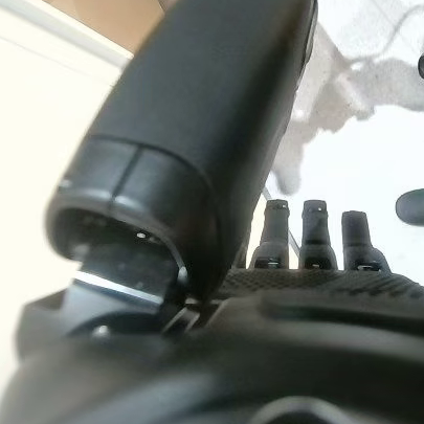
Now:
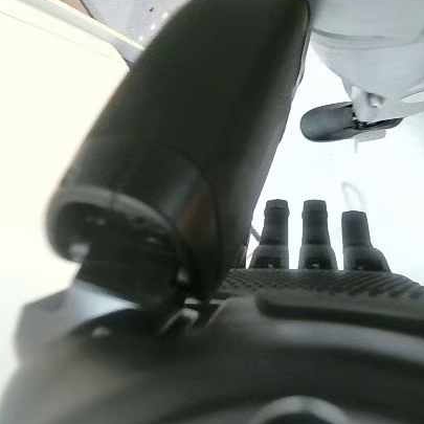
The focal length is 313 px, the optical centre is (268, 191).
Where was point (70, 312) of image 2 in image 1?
on the gripper
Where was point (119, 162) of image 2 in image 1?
on the gripper
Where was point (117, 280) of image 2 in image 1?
on the gripper
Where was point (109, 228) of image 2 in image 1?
on the gripper
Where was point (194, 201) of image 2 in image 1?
on the gripper
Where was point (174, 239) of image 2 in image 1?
on the gripper
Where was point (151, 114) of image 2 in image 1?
on the gripper
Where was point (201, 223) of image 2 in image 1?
on the gripper
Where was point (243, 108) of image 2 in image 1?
on the gripper
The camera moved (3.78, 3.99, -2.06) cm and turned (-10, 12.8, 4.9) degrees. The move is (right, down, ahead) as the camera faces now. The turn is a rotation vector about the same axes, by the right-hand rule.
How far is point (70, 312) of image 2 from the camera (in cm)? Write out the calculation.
In image 1: it moves with the camera, so can't triangulate
Estimated depth ≈ 5.6 cm
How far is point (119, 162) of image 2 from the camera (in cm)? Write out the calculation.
In image 1: it moves with the camera, so can't triangulate
Estimated depth ≈ 5.0 cm
